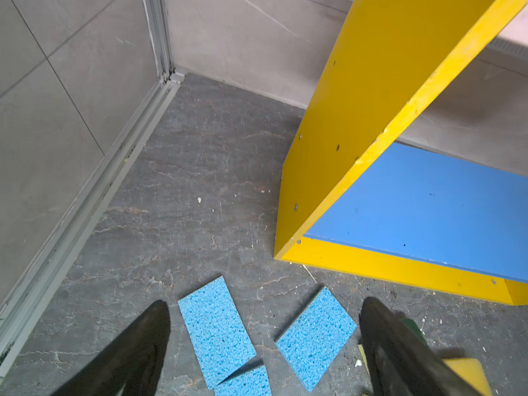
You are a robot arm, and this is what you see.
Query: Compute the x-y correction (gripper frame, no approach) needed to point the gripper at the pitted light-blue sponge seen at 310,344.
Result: Go 6.8 cm to the right and 29.0 cm down.
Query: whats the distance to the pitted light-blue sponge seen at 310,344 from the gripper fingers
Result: It's 33.7 cm.
